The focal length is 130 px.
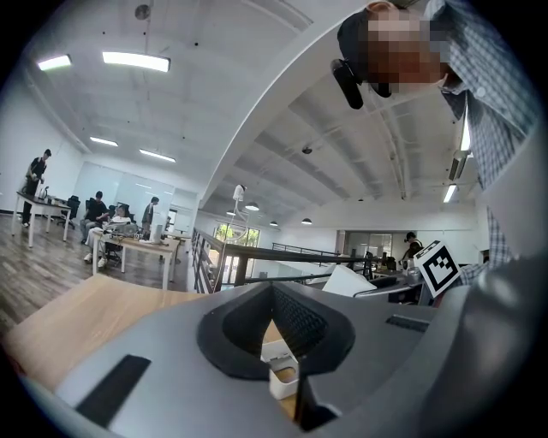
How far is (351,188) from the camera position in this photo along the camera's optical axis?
460.5cm

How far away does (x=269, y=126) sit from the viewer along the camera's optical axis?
2620 mm

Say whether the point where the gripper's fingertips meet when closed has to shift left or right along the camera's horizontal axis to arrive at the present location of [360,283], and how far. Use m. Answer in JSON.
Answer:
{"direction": "right", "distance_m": 0.167}

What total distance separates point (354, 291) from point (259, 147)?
3.836 m

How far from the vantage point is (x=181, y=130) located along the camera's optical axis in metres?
2.855

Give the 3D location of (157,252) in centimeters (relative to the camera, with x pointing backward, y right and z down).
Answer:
(-112.0, -125.2, 37.1)

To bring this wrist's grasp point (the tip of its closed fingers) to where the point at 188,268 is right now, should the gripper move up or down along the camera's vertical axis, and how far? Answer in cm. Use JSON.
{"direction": "down", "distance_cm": 111.4}

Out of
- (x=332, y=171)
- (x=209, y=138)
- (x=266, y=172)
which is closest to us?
(x=209, y=138)

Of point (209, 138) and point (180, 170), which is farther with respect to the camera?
point (180, 170)

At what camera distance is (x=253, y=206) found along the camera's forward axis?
4362 mm

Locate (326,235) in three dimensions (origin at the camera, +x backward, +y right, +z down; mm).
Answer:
(-5548, 2478, 756)

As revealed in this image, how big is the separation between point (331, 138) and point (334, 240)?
420.9 centimetres

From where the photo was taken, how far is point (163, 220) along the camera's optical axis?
374.3cm

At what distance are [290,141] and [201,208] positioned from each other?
15.470ft

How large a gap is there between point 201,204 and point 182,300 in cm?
542.0

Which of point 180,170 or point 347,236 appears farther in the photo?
point 347,236

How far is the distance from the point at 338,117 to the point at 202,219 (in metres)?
6.042

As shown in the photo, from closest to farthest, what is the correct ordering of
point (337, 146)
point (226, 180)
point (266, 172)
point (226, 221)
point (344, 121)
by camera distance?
point (344, 121) < point (337, 146) < point (266, 172) < point (226, 180) < point (226, 221)

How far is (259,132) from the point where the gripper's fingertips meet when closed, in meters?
1.507

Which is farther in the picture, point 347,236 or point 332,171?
point 347,236

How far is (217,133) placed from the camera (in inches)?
118.61

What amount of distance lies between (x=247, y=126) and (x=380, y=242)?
21.834 ft

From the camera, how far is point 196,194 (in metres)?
4.734

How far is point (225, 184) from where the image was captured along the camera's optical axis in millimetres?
5580

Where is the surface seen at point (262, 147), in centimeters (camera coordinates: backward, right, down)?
(-333.5, -25.7, -199.7)

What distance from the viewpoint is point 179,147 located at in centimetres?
360.4

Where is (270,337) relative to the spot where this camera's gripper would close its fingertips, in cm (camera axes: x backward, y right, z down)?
(-23.8, -1.3, 34.9)
